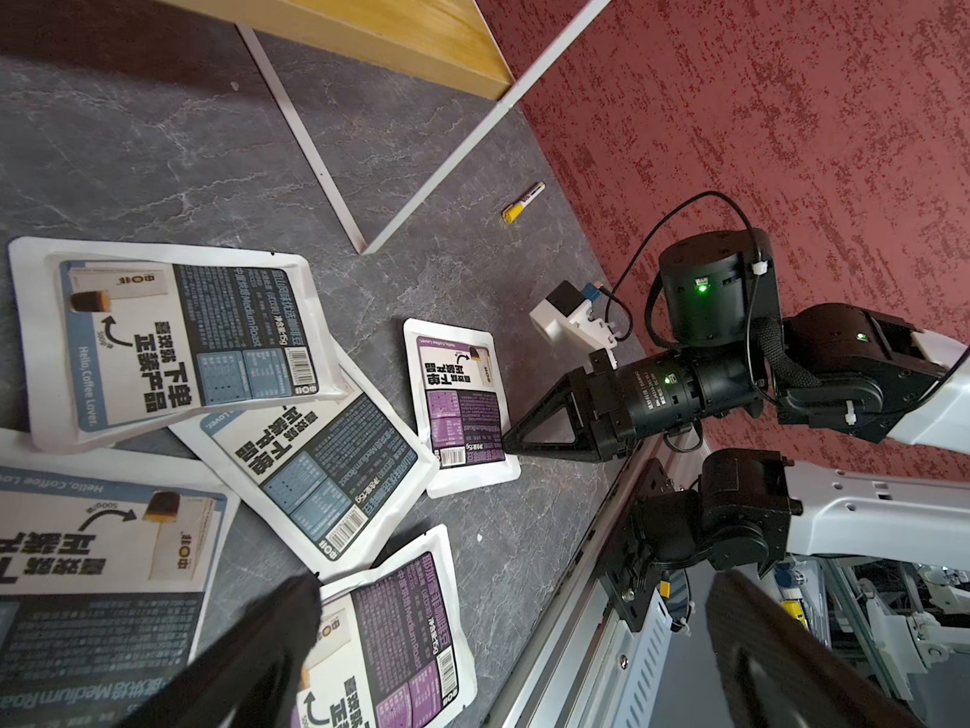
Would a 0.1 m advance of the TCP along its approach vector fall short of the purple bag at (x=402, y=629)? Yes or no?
no
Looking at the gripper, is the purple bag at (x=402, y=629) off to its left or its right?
left
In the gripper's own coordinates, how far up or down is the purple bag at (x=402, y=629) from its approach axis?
down 0.140 m
